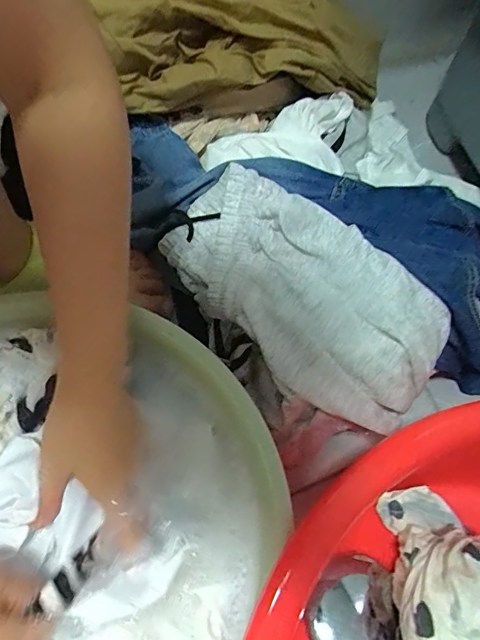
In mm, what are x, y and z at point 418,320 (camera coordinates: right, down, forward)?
(167, 0, 416)

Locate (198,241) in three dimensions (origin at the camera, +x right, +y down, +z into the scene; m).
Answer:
(-0.042, -0.079, 0.449)

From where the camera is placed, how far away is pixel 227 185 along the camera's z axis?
43.6cm

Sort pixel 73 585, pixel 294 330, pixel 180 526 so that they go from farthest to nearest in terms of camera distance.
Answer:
pixel 294 330, pixel 180 526, pixel 73 585

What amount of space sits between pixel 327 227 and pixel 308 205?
0.029 meters

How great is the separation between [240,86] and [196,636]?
0.509 metres

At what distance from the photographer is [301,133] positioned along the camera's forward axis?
48.2 cm

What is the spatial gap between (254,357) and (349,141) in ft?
0.855

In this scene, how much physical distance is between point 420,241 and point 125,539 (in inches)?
14.74

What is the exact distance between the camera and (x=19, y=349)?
376 millimetres

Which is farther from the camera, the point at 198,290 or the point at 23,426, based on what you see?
the point at 198,290

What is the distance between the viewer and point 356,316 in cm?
40.6

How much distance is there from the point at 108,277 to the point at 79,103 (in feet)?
0.370

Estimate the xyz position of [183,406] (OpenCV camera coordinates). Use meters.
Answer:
(-0.048, 0.074, 0.381)

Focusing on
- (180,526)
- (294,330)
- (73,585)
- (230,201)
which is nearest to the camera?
(73,585)

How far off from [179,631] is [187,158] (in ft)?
1.452

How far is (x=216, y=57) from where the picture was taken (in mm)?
457

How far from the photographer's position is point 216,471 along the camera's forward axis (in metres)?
0.370

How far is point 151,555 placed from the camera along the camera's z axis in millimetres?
340

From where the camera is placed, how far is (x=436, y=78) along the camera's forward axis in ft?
1.971

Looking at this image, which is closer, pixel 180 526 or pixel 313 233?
pixel 180 526

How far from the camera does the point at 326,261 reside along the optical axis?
417 mm

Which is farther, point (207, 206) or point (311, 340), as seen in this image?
point (207, 206)
